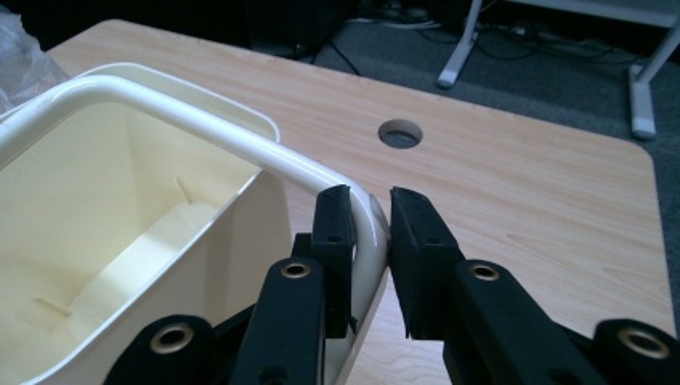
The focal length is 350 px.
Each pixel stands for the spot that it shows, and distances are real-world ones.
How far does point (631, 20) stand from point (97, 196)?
1.90 metres

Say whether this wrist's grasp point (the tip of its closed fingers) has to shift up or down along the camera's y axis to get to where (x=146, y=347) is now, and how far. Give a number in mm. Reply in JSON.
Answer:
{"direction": "down", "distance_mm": 18}

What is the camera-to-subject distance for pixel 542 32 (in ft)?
5.79

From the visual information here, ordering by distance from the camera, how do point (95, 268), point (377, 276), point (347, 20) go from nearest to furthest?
1. point (377, 276)
2. point (95, 268)
3. point (347, 20)

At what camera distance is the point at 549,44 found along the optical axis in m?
1.71

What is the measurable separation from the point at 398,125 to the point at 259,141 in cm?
30.8

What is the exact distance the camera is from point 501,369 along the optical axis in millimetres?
50

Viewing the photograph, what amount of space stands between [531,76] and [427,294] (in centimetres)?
177.7

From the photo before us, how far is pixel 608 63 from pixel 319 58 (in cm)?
133.9

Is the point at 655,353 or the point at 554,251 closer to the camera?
the point at 655,353

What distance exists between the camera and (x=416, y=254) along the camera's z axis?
2.89 inches

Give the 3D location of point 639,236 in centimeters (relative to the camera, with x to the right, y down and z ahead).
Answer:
(26.2, 3.9, 30.2)

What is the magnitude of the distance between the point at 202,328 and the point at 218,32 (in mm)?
1664

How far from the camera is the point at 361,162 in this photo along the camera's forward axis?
36.5 cm

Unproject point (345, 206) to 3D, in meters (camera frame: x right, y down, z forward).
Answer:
(0.002, 0.003, 0.088)

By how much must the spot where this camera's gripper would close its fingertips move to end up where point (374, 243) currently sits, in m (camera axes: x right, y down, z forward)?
(0.000, 0.006, -0.024)

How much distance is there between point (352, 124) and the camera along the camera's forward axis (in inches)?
15.88

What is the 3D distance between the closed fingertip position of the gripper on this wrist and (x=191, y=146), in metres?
0.21

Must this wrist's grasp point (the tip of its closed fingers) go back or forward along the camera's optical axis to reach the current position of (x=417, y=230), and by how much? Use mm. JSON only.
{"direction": "back", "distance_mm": 34}

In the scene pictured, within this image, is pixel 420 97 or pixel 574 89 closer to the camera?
pixel 420 97

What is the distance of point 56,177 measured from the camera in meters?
0.23

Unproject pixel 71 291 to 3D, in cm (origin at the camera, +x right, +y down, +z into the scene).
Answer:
(-20.5, 7.6, 26.5)

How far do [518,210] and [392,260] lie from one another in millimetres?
276

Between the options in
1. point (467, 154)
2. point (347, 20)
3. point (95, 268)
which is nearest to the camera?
point (95, 268)

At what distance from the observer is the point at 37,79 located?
0.25 m

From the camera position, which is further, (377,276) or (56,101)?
(56,101)

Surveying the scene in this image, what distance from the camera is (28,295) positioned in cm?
24.0
